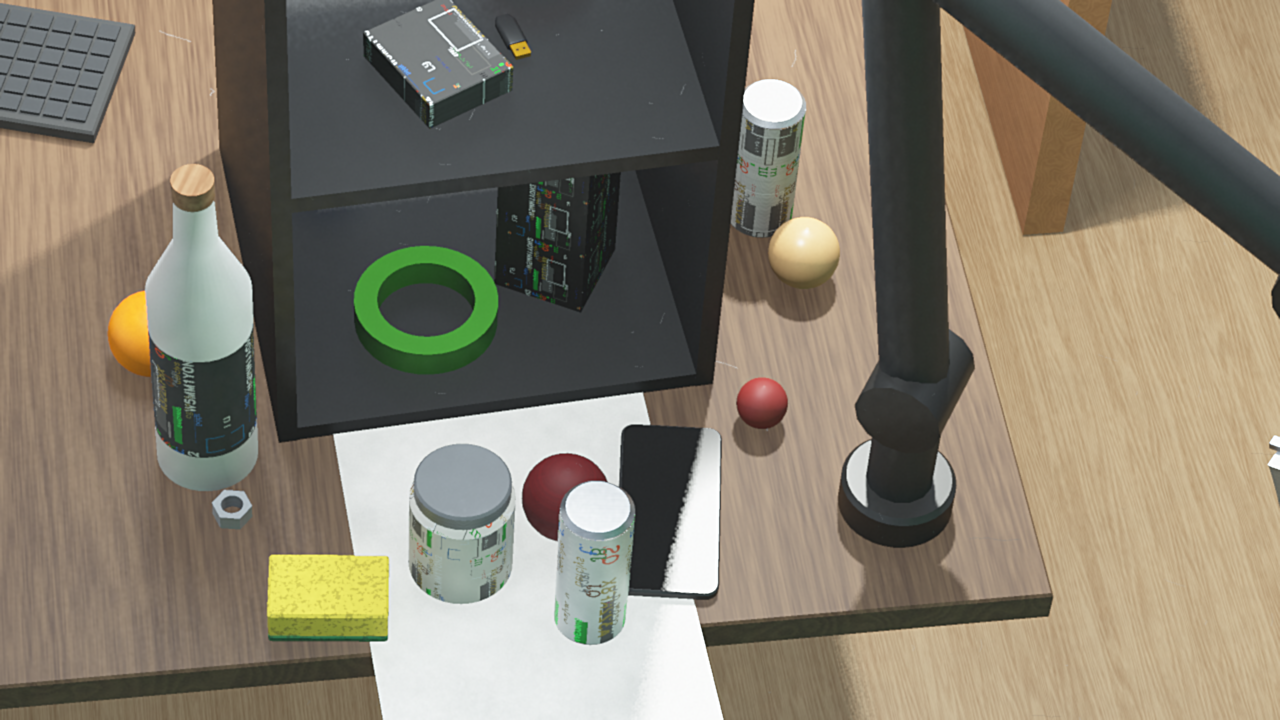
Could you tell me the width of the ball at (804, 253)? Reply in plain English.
About 0.2 feet.
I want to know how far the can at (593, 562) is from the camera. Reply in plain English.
The camera is 8.5 feet from the can at (593, 562).
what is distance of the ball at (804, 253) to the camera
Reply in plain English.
About 9.4 feet.
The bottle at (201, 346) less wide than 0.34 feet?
yes
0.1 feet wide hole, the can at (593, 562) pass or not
no
